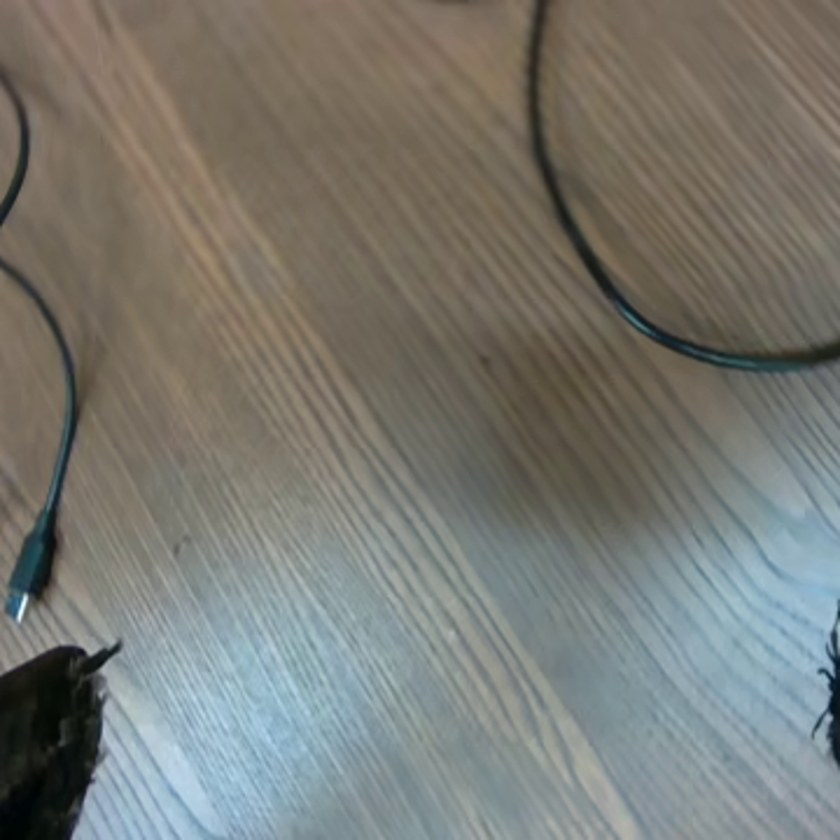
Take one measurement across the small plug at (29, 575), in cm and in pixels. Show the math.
True span ≈ 5.1 cm
Edges: (14, 618), (52, 517)
Apparent span = sqrt((52 - 14)^2 + (618 - 517)^2) = 108 px
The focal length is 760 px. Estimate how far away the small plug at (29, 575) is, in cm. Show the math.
Distance from the camera = focal length * true span / apparent span = 760 * 5.1 / 108 = 35.9 cm
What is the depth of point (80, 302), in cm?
35.0
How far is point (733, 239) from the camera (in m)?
0.290
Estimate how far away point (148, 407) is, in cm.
34.3
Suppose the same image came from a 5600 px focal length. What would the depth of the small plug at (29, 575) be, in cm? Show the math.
Distance from the camera = focal length * true span / apparent span = 5600 * 5.1 / 108 = 264.4 cm
